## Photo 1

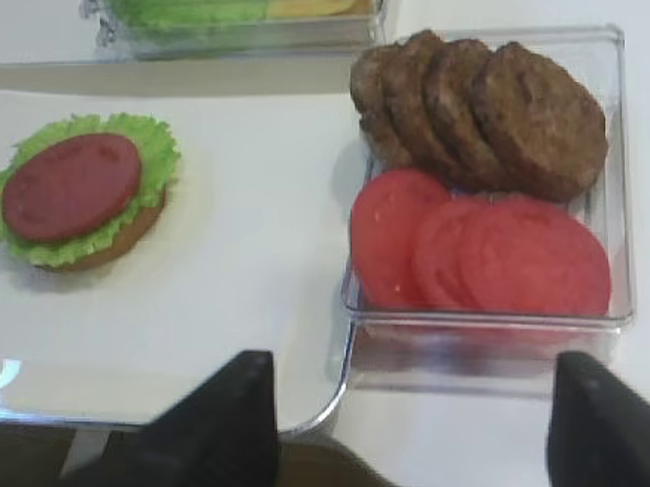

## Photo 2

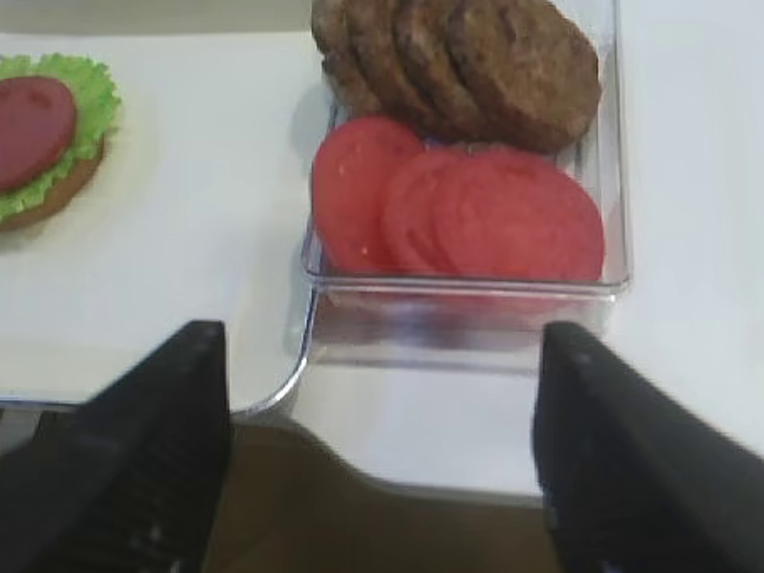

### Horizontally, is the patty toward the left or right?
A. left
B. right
B.

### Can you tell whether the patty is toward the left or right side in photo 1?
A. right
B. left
A.

